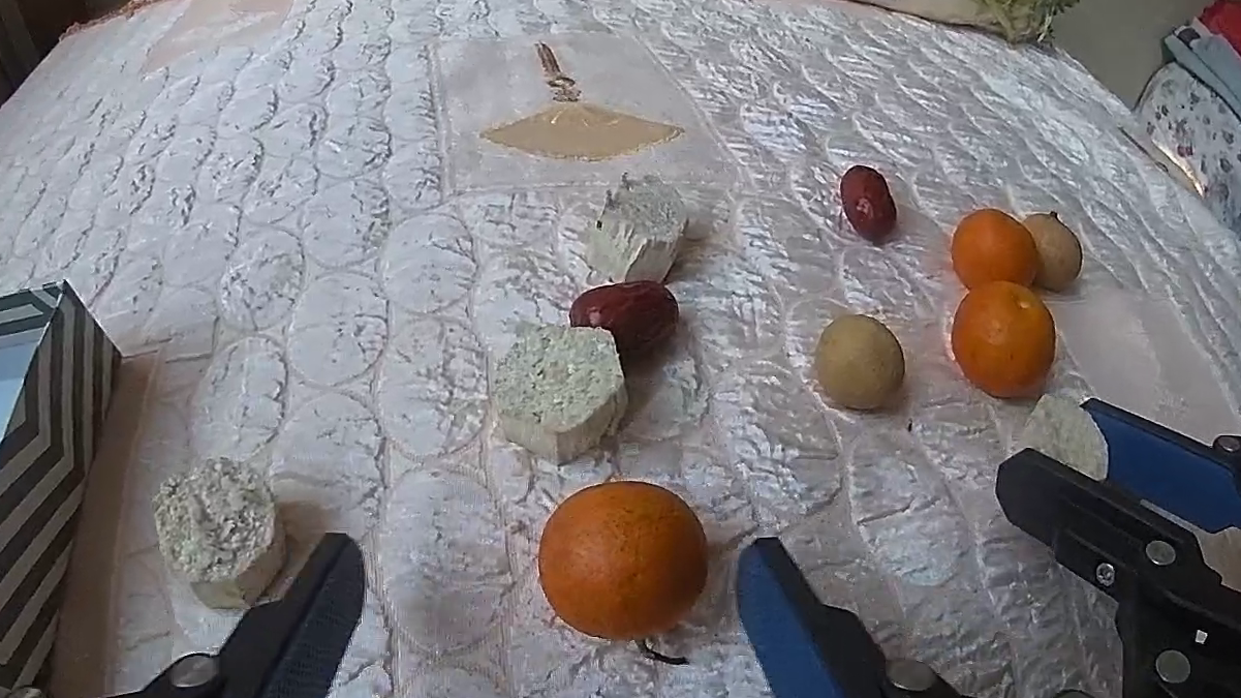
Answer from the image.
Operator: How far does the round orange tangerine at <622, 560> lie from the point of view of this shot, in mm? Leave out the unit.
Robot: 109
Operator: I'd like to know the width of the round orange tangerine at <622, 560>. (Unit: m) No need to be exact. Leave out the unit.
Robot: 0.03
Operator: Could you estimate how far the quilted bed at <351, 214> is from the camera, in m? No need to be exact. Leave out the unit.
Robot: 0.20
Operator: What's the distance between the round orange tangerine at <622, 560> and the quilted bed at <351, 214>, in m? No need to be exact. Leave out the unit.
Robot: 0.15
